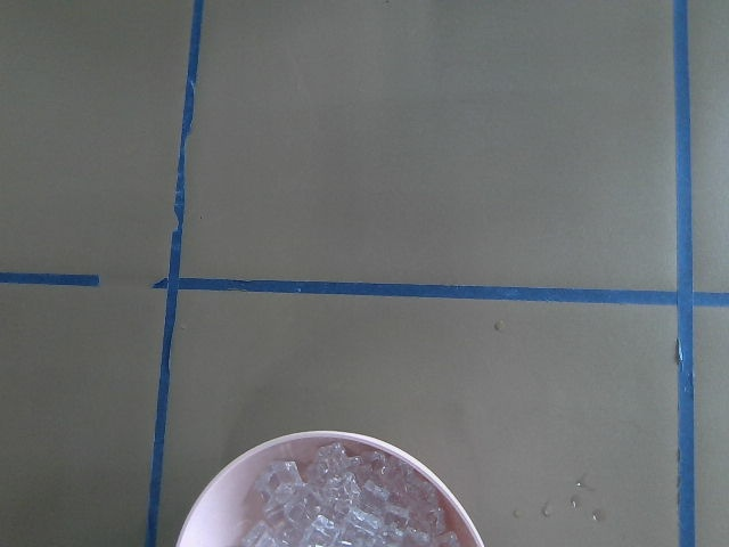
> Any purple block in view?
no
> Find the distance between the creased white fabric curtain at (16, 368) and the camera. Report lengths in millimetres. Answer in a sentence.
There isn't a creased white fabric curtain in this view.
